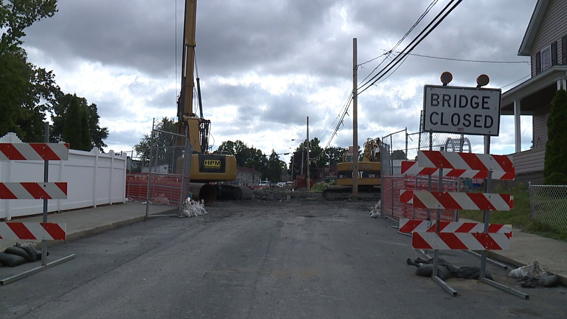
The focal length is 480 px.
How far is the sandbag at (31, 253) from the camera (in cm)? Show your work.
Opposite edges: (22, 246), (41, 259)
Physical span ≈ 35.7 cm
Span in the image = √((41 − 22)² + (259 − 246)²) = 23 px
Distance = focal length × physical span / span in the image = 480 × 35.7 / 23 = 745.0 cm
